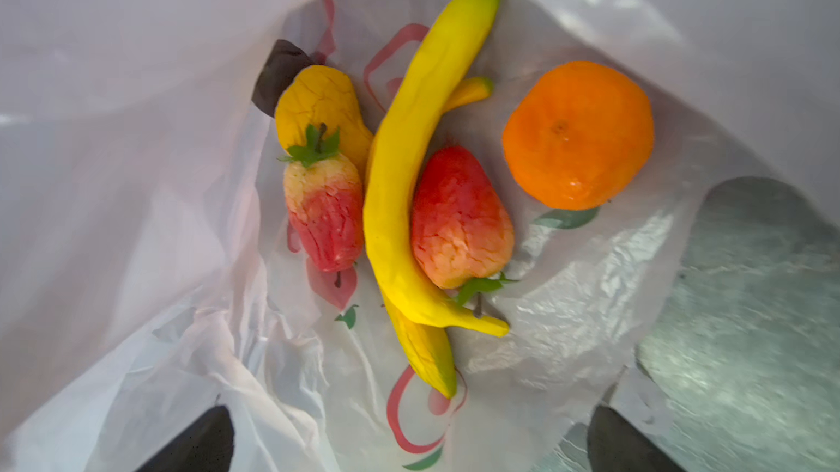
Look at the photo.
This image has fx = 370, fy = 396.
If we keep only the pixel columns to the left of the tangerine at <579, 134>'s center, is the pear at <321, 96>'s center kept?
yes
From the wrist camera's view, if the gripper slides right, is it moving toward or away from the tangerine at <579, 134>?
toward
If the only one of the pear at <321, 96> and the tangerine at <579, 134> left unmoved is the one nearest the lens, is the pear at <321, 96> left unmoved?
no
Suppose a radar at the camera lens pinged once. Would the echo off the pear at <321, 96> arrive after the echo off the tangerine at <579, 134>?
yes
